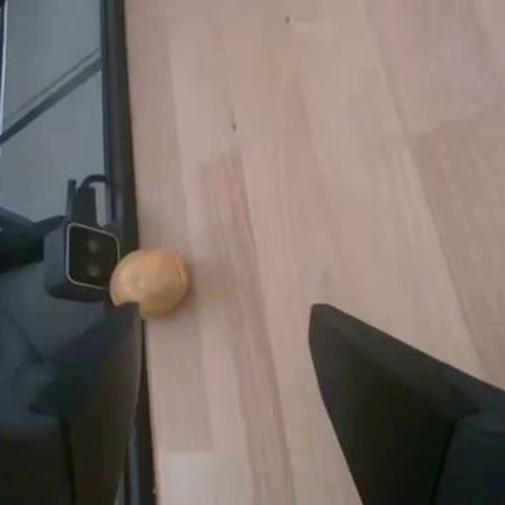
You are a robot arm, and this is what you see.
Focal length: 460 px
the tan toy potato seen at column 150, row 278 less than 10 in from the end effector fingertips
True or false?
true
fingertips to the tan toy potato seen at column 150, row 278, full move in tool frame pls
left: 1.4 in; down: 2.2 in; forward: 6.2 in
